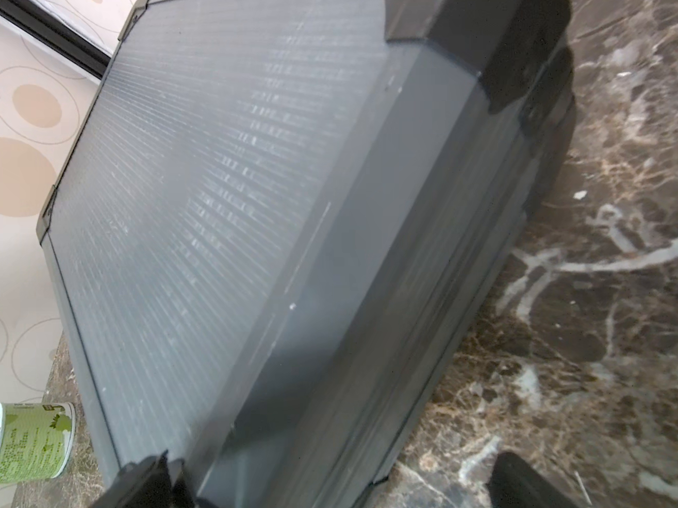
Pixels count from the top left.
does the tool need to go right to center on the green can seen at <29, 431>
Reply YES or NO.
NO
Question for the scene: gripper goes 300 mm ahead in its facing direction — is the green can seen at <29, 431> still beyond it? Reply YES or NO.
NO
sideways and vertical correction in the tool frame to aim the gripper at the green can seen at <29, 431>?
left: 312 mm / down: 203 mm
